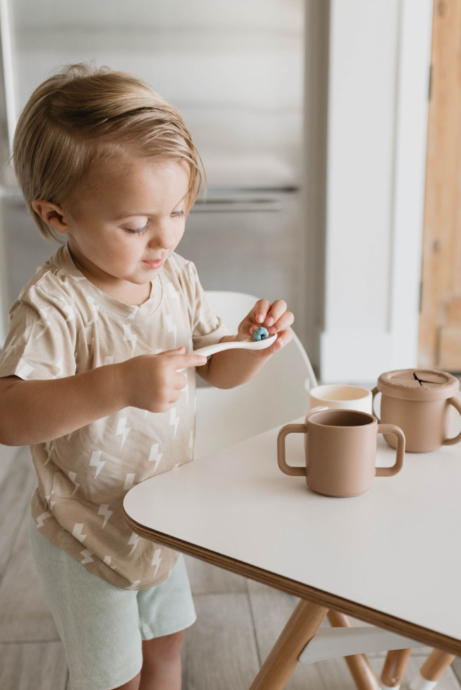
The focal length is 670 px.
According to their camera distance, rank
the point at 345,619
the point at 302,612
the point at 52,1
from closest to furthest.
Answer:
the point at 302,612 → the point at 345,619 → the point at 52,1

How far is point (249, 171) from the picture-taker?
2.70 meters

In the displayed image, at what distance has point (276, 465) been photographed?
2.22ft

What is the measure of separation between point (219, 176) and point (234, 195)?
0.32ft

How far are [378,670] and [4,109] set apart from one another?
7.62 feet

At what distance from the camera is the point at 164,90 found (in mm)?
2628

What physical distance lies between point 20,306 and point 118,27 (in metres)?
2.20

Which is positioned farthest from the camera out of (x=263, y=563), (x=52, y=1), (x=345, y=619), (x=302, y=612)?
(x=52, y=1)

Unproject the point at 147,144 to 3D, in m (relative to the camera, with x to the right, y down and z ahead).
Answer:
(-0.08, -0.20, 0.66)

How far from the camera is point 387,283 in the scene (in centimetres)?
279

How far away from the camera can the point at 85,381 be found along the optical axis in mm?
601

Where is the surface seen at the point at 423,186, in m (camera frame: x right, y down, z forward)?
(0.79, -0.65, 2.76)

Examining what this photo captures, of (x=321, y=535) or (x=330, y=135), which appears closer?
(x=321, y=535)

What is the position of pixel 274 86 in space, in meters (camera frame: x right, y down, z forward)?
(0.18, -1.02, 2.64)

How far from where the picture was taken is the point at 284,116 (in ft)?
8.78

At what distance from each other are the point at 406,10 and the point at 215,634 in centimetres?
234

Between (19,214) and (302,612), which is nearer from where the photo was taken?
(302,612)

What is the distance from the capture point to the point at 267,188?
2743mm

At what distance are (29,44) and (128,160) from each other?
2210mm

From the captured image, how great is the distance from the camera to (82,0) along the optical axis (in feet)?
8.23

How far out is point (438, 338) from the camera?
9.46 ft

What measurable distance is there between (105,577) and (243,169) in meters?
2.17

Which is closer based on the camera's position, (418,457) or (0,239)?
(418,457)
